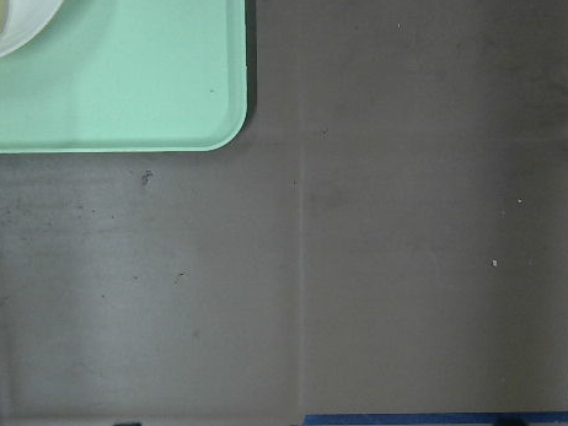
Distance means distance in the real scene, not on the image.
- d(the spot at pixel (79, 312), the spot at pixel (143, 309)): 5 cm
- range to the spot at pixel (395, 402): 48 cm
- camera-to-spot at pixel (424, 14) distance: 43 cm
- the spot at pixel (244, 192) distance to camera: 45 cm
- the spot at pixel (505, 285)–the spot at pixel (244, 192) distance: 22 cm
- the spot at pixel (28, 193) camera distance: 45 cm
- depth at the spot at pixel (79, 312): 46 cm
